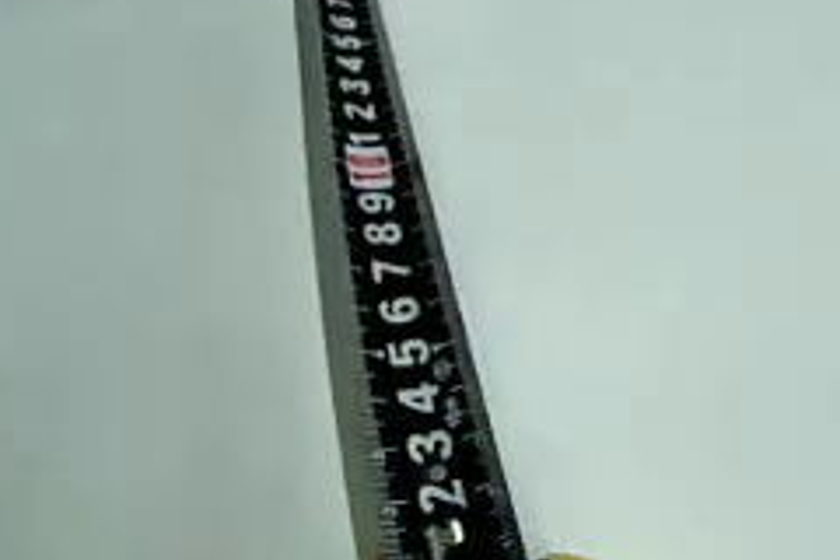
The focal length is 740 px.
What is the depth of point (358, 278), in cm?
15.5
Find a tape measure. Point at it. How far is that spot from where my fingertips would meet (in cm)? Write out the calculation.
Where the fingertips would meet: at (498, 526), depth ≈ 12.5 cm
Tape measure: at (428, 467), depth ≈ 12.7 cm
Ahead = object depth − fingertip depth = 12.7 − 12.5 = 0.2 cm
Right of the fingertips ≈ -1.3 cm
Down from the fingertips ≈ -1.2 cm
Total distance = √(ahead² + right² + down²) = √(0.2² + (-1.3)² + (-1.2)²) = 1.8 cm
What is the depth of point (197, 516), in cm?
12.3
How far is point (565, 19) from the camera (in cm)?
22.7
